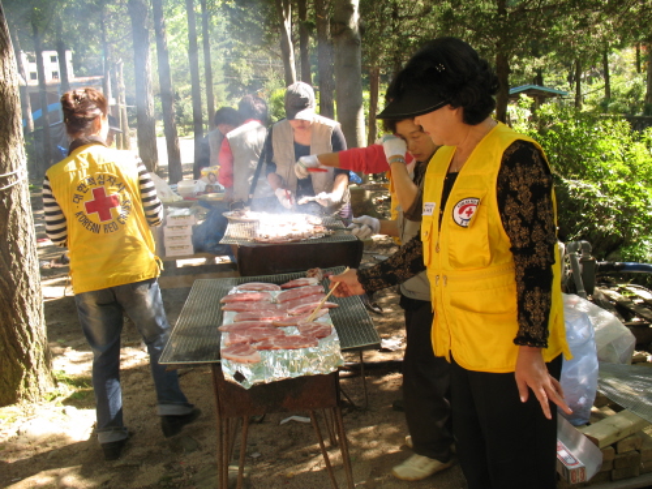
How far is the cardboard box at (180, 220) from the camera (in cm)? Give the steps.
Edge pixels: (165, 220), (195, 219)
True size: about 28.6 cm
Apparent size = sqrt((195 - 165)^2 + (220 - 219)^2) = 30 px
Focal length: about 550 px
Depth = focal length * true size / apparent size = 550 * 28.6 / 30 = 524.3 cm
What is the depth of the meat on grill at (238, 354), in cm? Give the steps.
Edge pixels: (220, 354), (259, 354)
True size: about 17.1 cm
Apparent size = 259 - 220 = 39 px
Depth = focal length * true size / apparent size = 550 * 17.1 / 39 = 241.2 cm
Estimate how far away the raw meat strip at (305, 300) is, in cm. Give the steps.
Edge pixels: (280, 306), (324, 295)
True size: about 25.9 cm
Apparent size = sqrt((324 - 280)^2 + (306 - 295)^2) = 45 px
Depth = focal length * true size / apparent size = 550 * 25.9 / 45 = 316.6 cm
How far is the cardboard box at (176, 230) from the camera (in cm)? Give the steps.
Edge pixels: (163, 231), (192, 230)
True size: about 28.1 cm
Apparent size = sqrt((192 - 163)^2 + (231 - 230)^2) = 29 px
Depth = focal length * true size / apparent size = 550 * 28.1 / 29 = 532.9 cm
